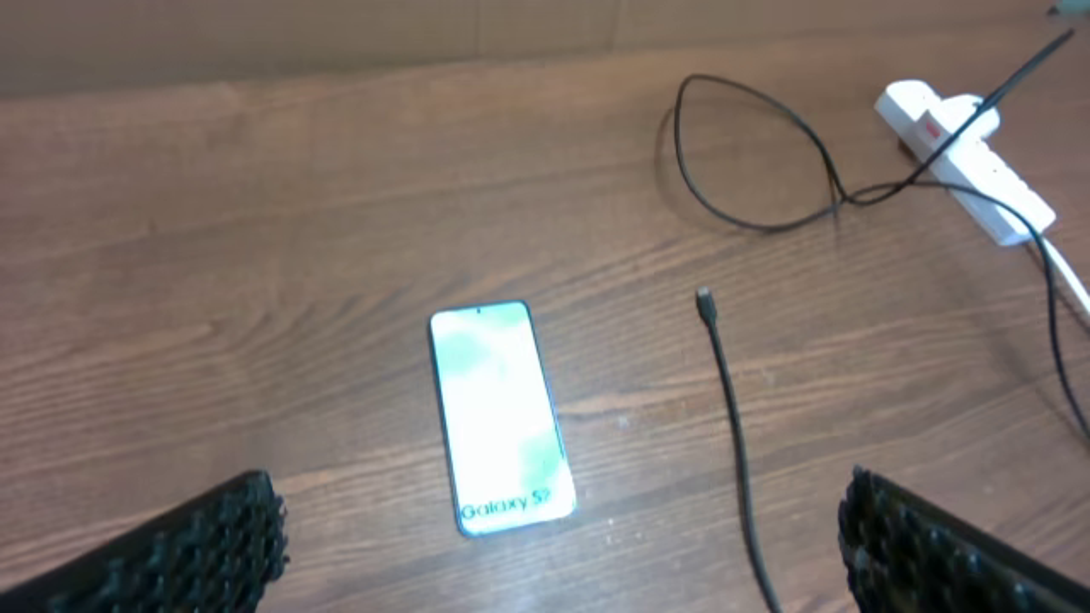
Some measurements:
For a 0.1 m opening, is the phone located at (513, 486) narrow enough? Reply YES or NO.
YES
Length of the phone located at (513, 486) (longest side)? (in m)
0.155 m
